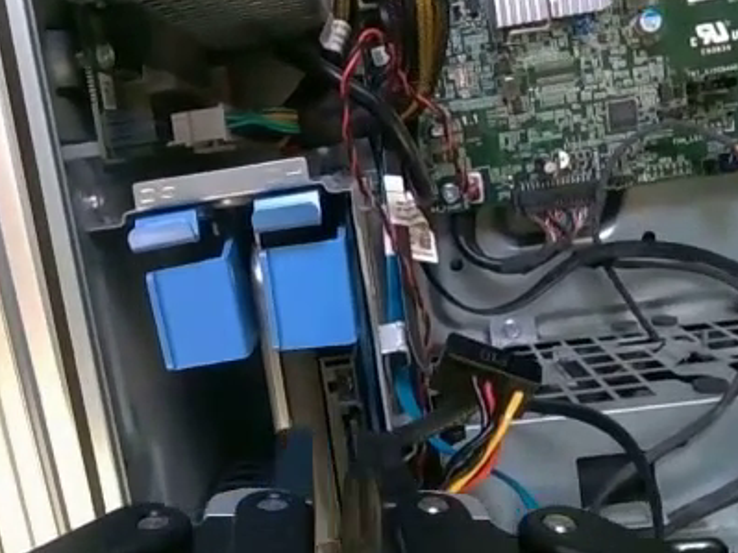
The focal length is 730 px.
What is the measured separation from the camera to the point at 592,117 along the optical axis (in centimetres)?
30.8

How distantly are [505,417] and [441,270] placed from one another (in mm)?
155

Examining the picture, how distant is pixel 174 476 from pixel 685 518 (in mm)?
161

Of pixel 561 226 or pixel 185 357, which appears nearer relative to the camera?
pixel 185 357

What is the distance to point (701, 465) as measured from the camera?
248mm

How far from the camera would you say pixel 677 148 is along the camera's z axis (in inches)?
12.23

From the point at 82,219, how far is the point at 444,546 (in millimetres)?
118

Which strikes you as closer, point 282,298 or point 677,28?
point 282,298

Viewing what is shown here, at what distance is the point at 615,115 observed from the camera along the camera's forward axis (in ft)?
1.008

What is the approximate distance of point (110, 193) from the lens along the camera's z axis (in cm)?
18.2

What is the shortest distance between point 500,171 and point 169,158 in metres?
0.151

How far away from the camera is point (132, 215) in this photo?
17.9 centimetres

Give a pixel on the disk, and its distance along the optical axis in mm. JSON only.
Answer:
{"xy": [330, 420], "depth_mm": 192}

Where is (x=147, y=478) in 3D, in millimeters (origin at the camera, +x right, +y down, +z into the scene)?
(-64, 59, 208)

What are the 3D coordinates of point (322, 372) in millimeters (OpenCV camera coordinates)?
(-12, 25, 189)

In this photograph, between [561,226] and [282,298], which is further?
[561,226]

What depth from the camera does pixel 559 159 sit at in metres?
0.311

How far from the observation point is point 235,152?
249mm
